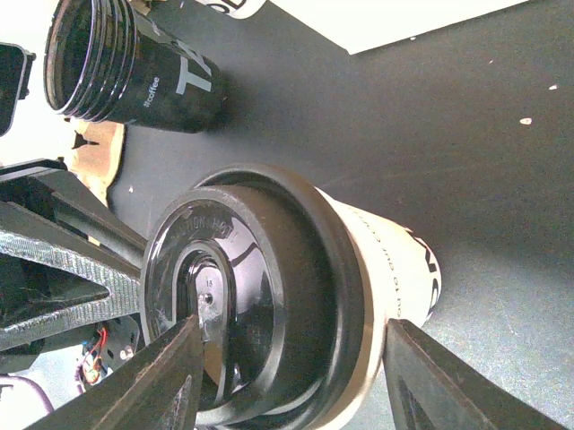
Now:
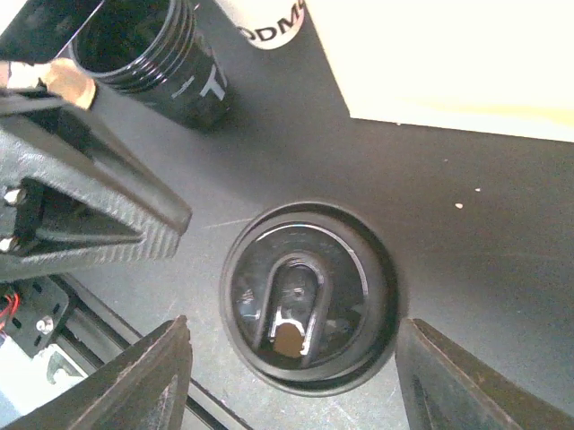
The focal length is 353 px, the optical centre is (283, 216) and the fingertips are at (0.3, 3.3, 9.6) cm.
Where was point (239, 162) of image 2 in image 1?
[250, 153]
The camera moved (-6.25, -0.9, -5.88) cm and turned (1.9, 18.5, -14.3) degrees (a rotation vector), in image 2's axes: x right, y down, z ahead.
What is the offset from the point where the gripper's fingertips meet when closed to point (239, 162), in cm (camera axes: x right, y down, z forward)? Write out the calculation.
Match in image 1: (250, 153)
Lens distortion: small
With the camera's turn undone = (250, 153) rotated by (-1.9, -18.5, 14.3) degrees = (146, 139)
Parallax in x = 146 - 239 = -93 px
Pixels from centre = 146 - 283 = -137 px
Depth = (focal length · move right - pixels from centre · move ahead) / parallax = (353 · (-6.25) - (-137) · (-5.88)) / (-93) = (-2206.25 - 805.56) / (-93) = -3011.81 / (-93) = 32.4 cm
Right of the camera = (x - centre x) · depth / focal length = (239 - 283) · 32.4 / 353 = -4.0 cm
Down from the camera = (y - centre y) · depth / focal length = (162 - 216) · 32.4 / 353 = -5.0 cm
Offset = (right, down, depth) - fingertips = (-4.0, -5.0, 32.4) - (0.3, 3.3, 9.6) = (-4.3, -8.3, 22.8) cm
Is that point where the fingertips would close? no
